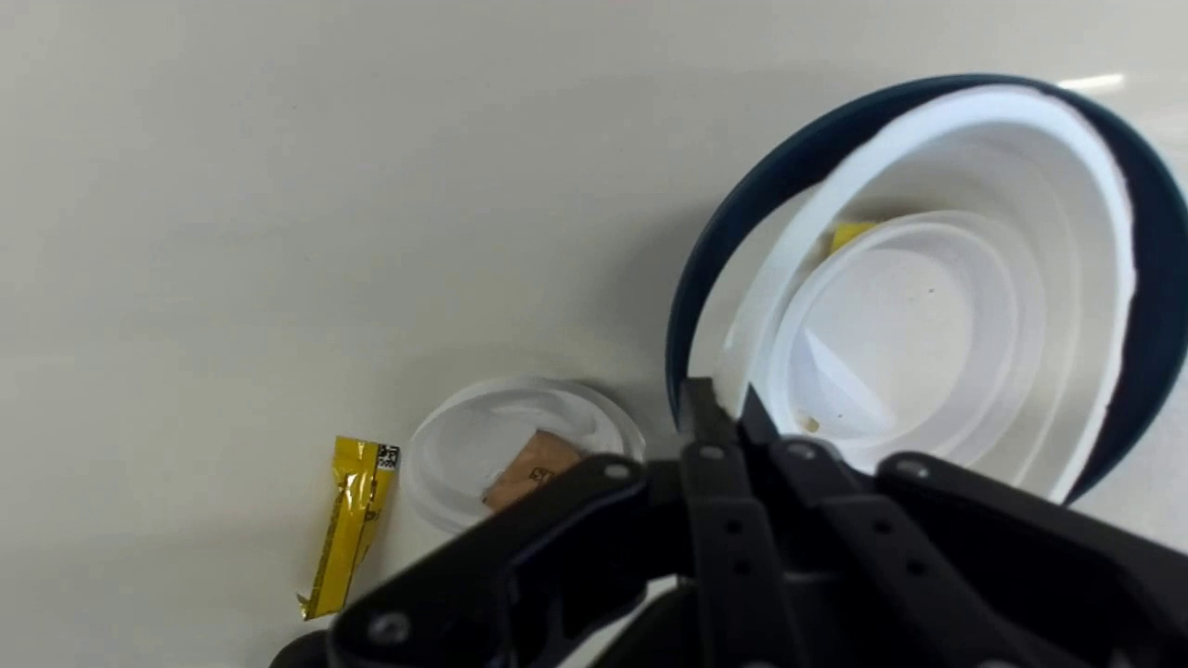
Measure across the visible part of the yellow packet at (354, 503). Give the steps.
Physical span ~ 8.9 cm
Opposite edges: (328, 612), (370, 442)
Span in the image = sqrt((370 - 328)**2 + (612 - 442)**2) = 175 px
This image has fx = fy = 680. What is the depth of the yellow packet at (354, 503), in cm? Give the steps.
Depth = focal length * physical span / span in the image = 680 * 8.9 / 175 = 34.6 cm
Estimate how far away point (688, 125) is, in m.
0.27
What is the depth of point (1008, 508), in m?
0.11
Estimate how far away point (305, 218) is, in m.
0.28
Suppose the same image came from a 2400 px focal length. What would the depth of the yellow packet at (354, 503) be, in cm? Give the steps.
Depth = focal length * physical span / span in the image = 2400 * 8.9 / 175 = 122.1 cm
